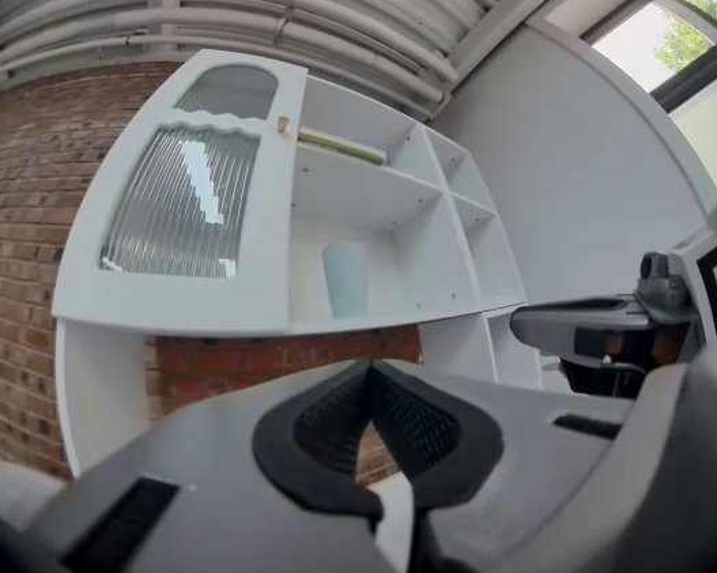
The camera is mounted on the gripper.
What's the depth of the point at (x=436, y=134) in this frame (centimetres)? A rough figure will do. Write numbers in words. Fifty-eight centimetres.
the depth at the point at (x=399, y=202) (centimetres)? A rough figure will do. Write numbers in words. Fifty-one centimetres.
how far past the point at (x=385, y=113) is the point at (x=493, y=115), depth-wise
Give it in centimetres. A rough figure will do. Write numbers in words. Twenty-nine centimetres.
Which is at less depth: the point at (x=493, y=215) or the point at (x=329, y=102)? The point at (x=329, y=102).
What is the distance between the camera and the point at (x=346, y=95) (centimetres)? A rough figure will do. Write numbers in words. Forty-five centimetres.
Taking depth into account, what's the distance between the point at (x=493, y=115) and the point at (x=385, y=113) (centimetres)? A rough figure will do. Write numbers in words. Eighty-six centimetres.
